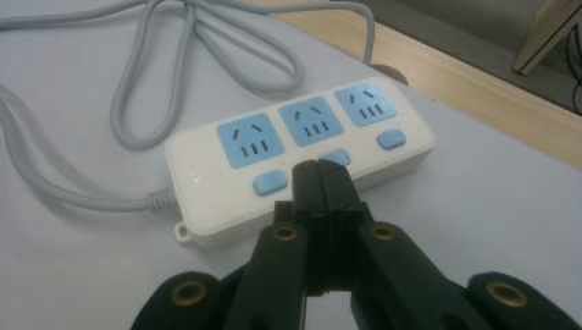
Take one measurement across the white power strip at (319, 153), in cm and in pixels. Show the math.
Real span ≈ 16.2 cm
Endpoints: (177, 196), (423, 122)
Apparent span = √((423 − 177)² + (196 − 122)²) = 257 px
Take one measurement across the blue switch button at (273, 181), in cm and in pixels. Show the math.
Real span ≈ 1.8 cm
Endpoints: (254, 188), (285, 177)
Apparent span = √((285 − 254)² + (188 − 177)²) = 33 px
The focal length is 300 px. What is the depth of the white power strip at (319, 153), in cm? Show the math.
Depth = focal length × real span ÷ apparent span = 300 × 16.2 ÷ 257 = 18.9 cm
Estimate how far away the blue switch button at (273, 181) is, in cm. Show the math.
Depth = focal length × real span ÷ apparent span = 300 × 1.8 ÷ 33 = 16.4 cm
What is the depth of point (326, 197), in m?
0.083
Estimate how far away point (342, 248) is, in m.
0.078
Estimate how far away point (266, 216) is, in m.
0.166
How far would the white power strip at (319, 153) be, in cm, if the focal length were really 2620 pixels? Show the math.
Depth = focal length × real span ÷ apparent span = 2620 × 16.2 ÷ 257 = 165.2 cm
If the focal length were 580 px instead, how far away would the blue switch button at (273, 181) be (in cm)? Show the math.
Depth = focal length × real span ÷ apparent span = 580 × 1.8 ÷ 33 = 31.6 cm
